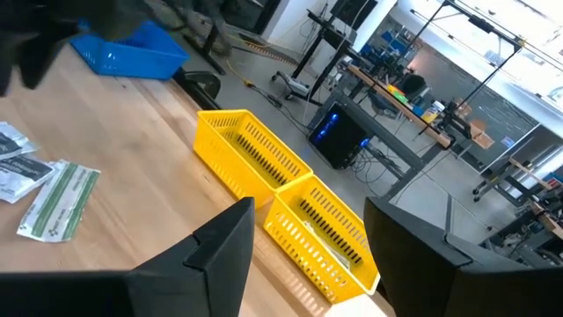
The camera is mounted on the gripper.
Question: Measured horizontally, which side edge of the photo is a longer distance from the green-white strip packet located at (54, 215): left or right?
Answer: right

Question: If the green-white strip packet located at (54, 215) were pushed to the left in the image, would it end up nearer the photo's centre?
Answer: no

